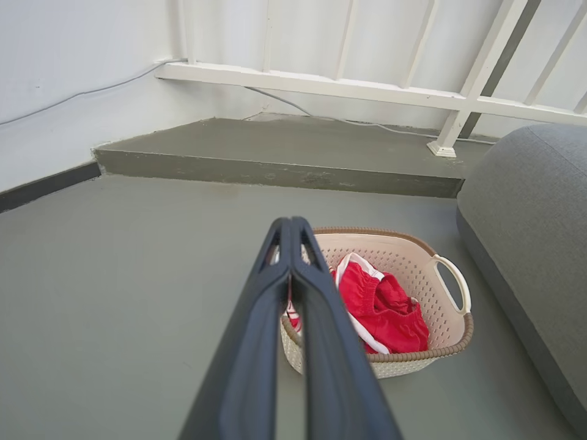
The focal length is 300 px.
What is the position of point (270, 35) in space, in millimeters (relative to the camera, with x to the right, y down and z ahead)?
(-56, -457, 711)

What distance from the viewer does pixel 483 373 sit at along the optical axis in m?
0.538

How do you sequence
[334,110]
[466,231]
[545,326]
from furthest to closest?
[334,110] → [466,231] → [545,326]

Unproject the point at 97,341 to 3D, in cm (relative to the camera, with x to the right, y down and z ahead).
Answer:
(-32.1, 20.1, 47.2)

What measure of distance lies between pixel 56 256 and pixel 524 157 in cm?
92.6

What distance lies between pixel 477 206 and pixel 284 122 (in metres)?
0.621

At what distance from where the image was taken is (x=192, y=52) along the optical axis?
2.375 feet

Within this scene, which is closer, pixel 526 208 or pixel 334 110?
pixel 526 208

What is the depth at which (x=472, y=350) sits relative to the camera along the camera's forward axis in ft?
1.856

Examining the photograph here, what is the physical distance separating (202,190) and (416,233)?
56.9cm

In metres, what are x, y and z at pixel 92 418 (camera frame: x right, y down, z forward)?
(-0.281, 0.278, 0.397)

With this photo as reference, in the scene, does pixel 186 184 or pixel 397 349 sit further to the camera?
pixel 186 184

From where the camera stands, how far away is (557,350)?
1.507ft

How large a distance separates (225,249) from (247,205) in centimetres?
15.6

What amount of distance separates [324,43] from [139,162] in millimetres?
689

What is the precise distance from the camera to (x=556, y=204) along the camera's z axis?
48.6cm

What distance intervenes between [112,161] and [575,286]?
0.968 meters

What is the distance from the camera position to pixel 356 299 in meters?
0.501

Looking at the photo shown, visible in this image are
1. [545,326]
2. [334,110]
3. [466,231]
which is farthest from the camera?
[334,110]

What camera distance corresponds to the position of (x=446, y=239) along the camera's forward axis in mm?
779

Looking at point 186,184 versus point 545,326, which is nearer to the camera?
point 545,326

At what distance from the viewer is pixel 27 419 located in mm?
381

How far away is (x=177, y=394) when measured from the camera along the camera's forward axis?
0.441 m
